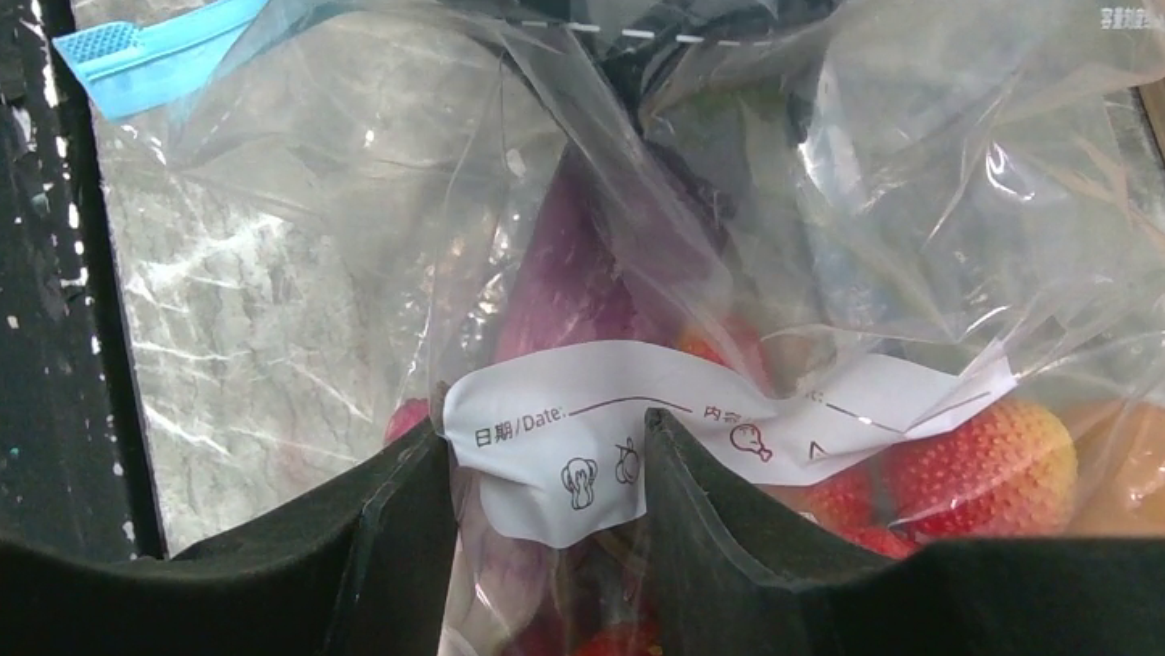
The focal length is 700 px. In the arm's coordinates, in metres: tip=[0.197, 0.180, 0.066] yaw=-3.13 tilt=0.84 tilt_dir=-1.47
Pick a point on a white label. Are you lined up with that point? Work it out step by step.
White label: pixel (543, 415)
Where the gripper would land if lowered straight down: (551, 423)
Error right in the image ≈ 0.001 m
Error up in the image ≈ 0.004 m
Image right, in the arm's axes = (cos(yaw), sin(yaw)) = (cos(-3.13), sin(-3.13)) = (-1.000, -0.012)
Image up, in the arm's axes = (-sin(yaw), cos(yaw)) = (0.012, -1.000)
Move = error right × image right + error up × image up = 0.001 × (-1.000, -0.012) + 0.004 × (0.012, -1.000) = (-0.001, -0.004) m
Goal = tip + move = (0.197, 0.180) + (-0.001, -0.004) = (0.196, 0.176) m
Length of the move = √((-0.001)² + (-0.004)²) = 0.004 m
Lined up (within 0.02 m)? 0.004 < 0.02, so yes
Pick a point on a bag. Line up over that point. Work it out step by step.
Bag: pixel (714, 186)
Where the gripper would land if lowered straight down: (551, 423)
Error right in the image ≈ 0.039 m
Error up in the image ≈ 0.060 m
Image right, in the arm's axes = (cos(yaw), sin(yaw)) = (cos(-3.13), sin(-3.13)) = (-1.000, -0.012)
Image up, in the arm's axes = (-sin(yaw), cos(yaw)) = (0.012, -1.000)
Move = error right × image right + error up × image up = 0.039 × (-1.000, -0.012) + 0.060 × (0.012, -1.000) = (-0.038, -0.060) m
Goal = tip + move = (0.197, 0.180) + (-0.038, -0.060) = (0.159, 0.120) m
Length of the move = √((-0.038)² + (-0.060)²) = 0.071 m
Lined up already (within 0.02 m)? 0.071 ≥ 0.02, so no
